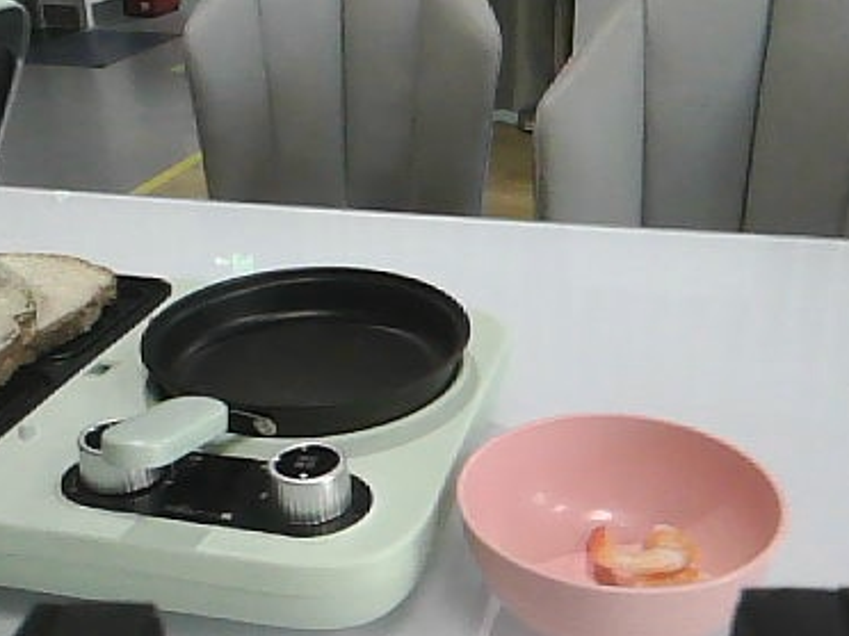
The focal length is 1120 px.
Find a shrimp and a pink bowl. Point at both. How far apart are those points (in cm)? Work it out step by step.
Shrimp: pixel (667, 557), depth ≈ 47.1 cm
Pink bowl: pixel (551, 479), depth ≈ 51.0 cm
Gap in the image plane ≈ 5.3 cm
Depth gap = 51.0 - 47.1 = 3.9 cm
Straight-line distance = sqrt(gap in the image plane^2 + depth gap^2) = sqrt(5.3^2 + 3.9^2) = 6.6 cm
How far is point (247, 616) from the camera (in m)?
0.444
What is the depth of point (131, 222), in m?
0.949
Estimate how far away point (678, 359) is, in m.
0.705
